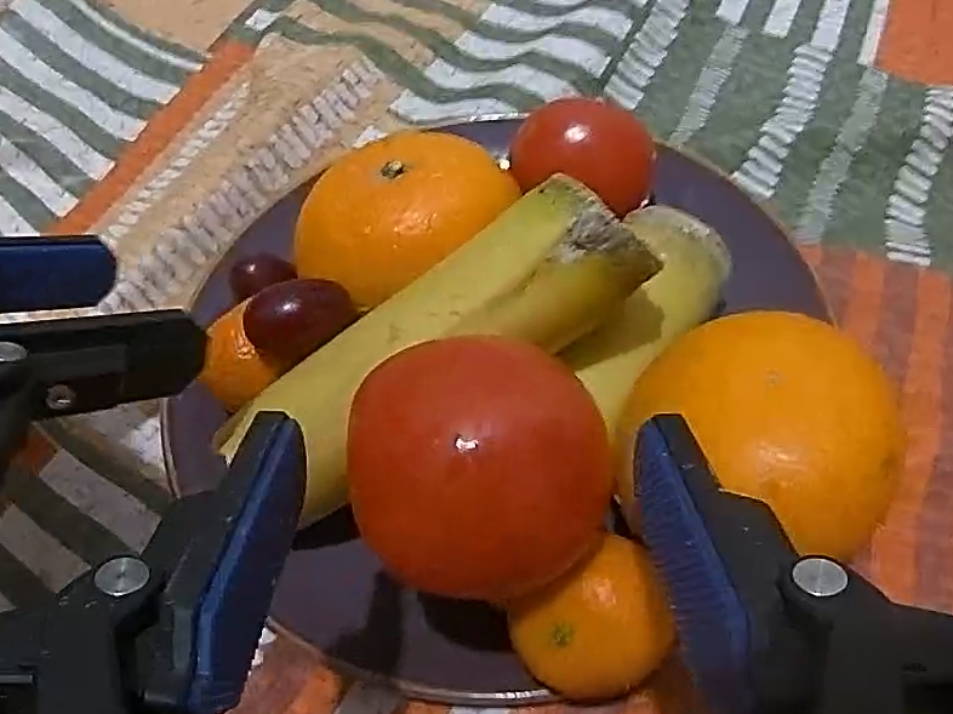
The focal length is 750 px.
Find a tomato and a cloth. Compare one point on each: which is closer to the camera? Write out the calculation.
Tomato: pixel (591, 140), depth ≈ 21.6 cm
Cloth: pixel (900, 24), depth ≈ 30.5 cm
Comparison: 21.6 < 30.5
Answer: tomato
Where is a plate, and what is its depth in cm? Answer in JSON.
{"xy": [435, 647], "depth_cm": 15.4}
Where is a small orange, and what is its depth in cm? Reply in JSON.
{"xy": [591, 632], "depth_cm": 12.5}
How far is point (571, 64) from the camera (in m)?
0.299
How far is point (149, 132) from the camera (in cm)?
31.8
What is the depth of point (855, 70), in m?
0.295
